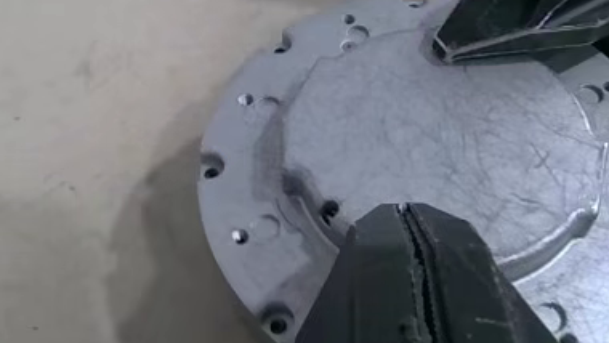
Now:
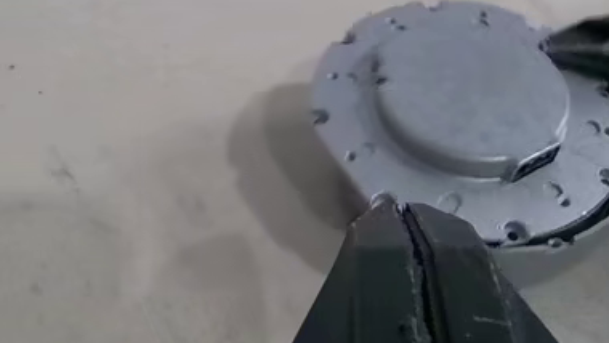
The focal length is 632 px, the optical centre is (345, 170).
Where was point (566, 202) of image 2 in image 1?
moved
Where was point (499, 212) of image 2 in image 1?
hidden
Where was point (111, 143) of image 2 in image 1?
out of view
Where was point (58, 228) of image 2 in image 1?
out of view
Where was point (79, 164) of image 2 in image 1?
out of view
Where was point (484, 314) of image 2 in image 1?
on the gripper
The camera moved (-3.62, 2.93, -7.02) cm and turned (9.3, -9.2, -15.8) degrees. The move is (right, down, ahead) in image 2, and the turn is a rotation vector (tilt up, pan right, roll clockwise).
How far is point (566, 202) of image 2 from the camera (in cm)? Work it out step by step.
Same point in image 1: it moved, so can't triangulate
Depth ≈ 16.9 cm
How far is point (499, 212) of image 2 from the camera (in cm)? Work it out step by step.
Same point in image 1: hidden, so can't triangulate
Depth ≈ 16.5 cm
